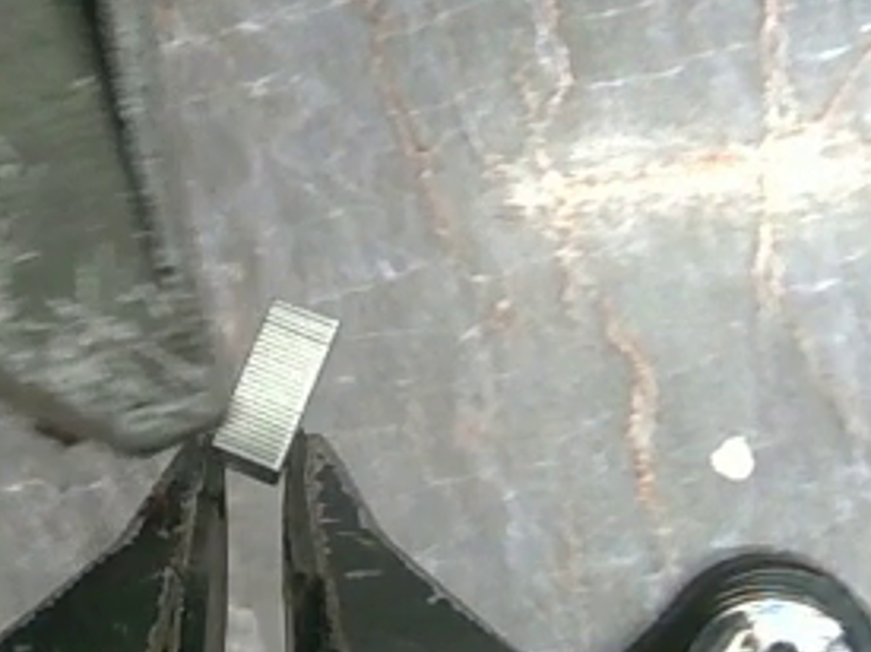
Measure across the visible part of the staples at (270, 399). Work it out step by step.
Actual size ~ 1.8 cm
Edge pixels: (241, 471), (308, 310)
Size in the image = sqrt((308 - 241)**2 + (471 - 310)**2) = 174 px
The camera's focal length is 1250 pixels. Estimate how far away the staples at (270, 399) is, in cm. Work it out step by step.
Depth = focal length * actual size / size in the image = 1250 * 1.8 / 174 = 12.9 cm
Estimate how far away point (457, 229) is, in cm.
23.5
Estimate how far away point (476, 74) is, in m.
0.236
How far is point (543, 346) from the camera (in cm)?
23.1
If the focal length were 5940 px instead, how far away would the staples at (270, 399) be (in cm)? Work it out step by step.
Depth = focal length * actual size / size in the image = 5940 * 1.8 / 174 = 61.4 cm
